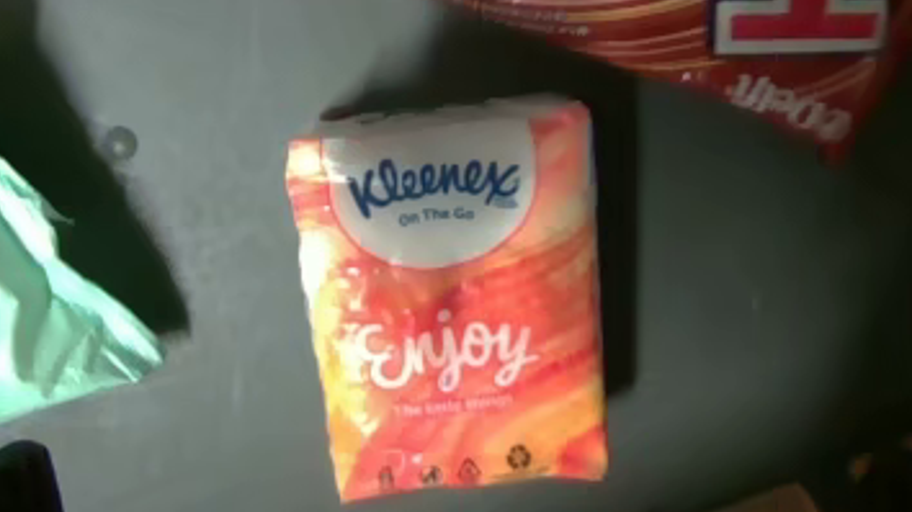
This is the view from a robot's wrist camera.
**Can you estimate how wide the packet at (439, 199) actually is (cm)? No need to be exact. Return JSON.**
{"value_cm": 5}

